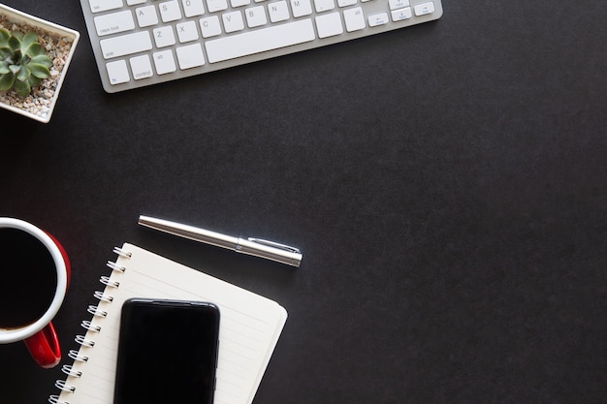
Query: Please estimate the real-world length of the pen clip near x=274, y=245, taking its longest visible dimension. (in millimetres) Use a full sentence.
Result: The longest side of the pen clip near x=274, y=245 is approximately 45 mm.
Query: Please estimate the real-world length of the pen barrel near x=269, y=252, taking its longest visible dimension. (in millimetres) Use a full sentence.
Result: The longest side of the pen barrel near x=269, y=252 is approximately 55 mm.
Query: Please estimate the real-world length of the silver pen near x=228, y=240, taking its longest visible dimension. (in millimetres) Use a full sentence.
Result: The longest side of the silver pen near x=228, y=240 is approximately 138 mm.
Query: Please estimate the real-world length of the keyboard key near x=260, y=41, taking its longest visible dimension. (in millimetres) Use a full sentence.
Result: The longest side of the keyboard key near x=260, y=41 is approximately 90 mm.
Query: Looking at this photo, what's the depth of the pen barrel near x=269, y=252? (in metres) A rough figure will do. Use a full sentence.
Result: Looking through the camera, the pen barrel near x=269, y=252 is about 0.84 m away.
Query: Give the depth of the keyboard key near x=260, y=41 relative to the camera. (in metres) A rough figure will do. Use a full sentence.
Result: The depth of the keyboard key near x=260, y=41 is 0.84 m.
